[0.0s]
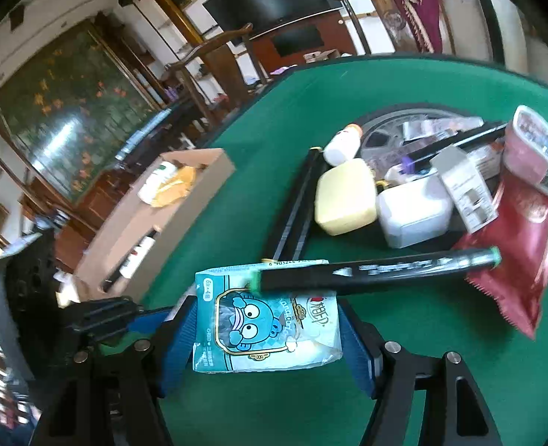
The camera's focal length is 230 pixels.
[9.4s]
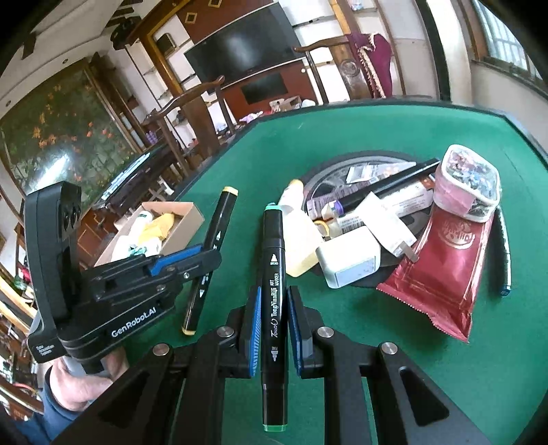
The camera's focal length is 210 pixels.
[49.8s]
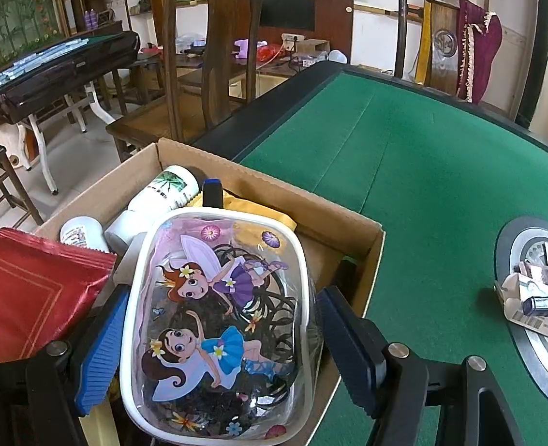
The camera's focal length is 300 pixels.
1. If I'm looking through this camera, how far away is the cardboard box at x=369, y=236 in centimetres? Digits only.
19.8
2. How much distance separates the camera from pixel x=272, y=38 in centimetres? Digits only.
197.9
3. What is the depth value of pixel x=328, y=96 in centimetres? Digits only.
44.6
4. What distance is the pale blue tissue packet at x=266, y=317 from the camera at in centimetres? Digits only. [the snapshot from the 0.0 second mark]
9.5
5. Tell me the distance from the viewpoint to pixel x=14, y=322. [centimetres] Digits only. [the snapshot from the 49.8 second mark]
8.0
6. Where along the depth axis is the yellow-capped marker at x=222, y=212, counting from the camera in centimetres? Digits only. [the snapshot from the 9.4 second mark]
18.3
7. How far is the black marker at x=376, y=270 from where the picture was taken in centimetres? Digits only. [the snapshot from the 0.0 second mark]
9.1
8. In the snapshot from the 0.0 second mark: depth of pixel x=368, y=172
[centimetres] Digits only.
15.2
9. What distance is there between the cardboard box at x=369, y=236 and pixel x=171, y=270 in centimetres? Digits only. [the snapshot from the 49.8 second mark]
13.8
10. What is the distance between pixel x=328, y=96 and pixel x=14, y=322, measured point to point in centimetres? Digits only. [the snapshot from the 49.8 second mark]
48.0
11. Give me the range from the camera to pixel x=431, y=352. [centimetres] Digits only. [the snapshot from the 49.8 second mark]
16.7
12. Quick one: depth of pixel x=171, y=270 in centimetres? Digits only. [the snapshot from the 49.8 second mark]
10.8
